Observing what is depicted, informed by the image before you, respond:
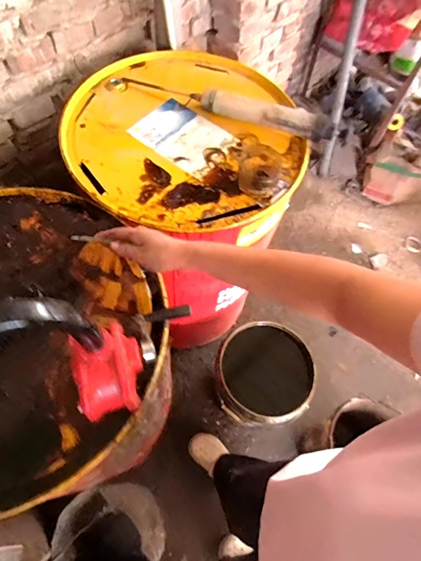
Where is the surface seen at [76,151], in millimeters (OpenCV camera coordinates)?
(-291, -281, 788)

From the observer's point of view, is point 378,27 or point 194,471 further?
point 378,27

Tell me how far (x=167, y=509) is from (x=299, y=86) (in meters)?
1.981

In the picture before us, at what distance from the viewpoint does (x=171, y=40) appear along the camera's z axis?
3.096 feet

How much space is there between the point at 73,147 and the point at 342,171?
4.883ft

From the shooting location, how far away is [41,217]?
717mm

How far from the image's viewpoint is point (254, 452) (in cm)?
136.5

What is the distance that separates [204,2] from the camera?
1.077 m

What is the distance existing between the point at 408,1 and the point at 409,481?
1.800 meters

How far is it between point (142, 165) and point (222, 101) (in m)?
0.250

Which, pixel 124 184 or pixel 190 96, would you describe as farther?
pixel 190 96

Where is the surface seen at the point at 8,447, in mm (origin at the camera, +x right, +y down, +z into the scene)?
(-299, 247, 538)

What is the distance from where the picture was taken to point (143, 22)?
3.159 ft

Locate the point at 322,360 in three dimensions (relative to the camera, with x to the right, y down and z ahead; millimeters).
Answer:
(434, 310, 1408)

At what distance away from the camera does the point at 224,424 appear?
138.9 centimetres

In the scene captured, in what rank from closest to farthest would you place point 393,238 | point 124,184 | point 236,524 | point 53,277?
point 53,277, point 124,184, point 236,524, point 393,238

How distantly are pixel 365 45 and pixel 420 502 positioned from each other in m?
1.764

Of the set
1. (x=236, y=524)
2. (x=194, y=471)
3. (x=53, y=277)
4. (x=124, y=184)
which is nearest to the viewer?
(x=53, y=277)

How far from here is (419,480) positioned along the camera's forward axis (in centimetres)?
22.1

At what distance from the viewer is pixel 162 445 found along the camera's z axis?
50.87 inches

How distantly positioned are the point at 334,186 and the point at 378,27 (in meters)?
0.674

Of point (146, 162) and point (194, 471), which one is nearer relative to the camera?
point (146, 162)

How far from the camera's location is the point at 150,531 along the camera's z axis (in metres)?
1.156
